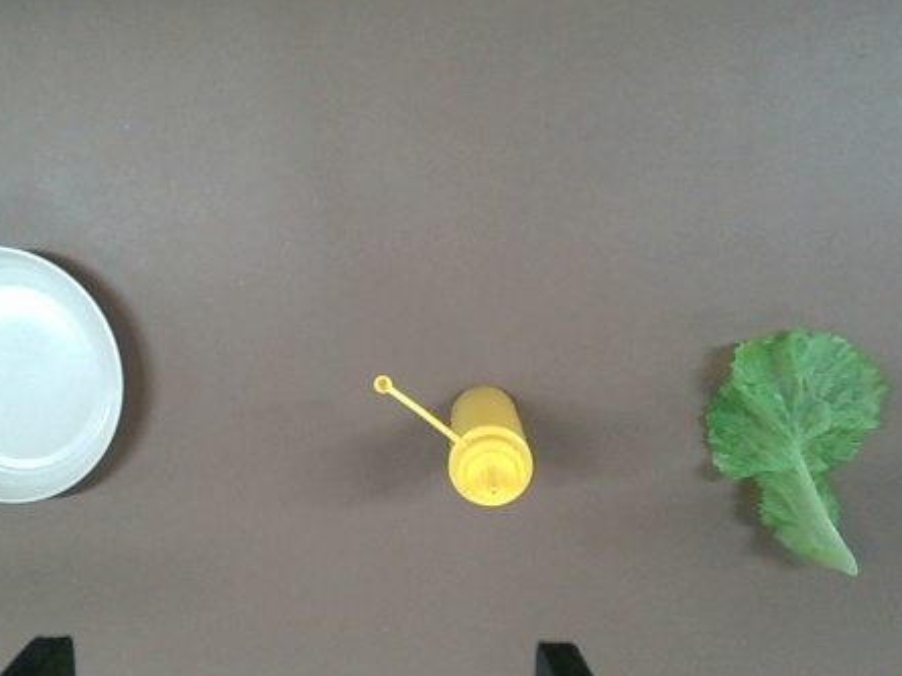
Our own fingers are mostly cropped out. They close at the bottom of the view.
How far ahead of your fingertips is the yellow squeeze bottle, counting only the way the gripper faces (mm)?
Close to 271 mm.
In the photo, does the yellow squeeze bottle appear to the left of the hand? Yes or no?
no
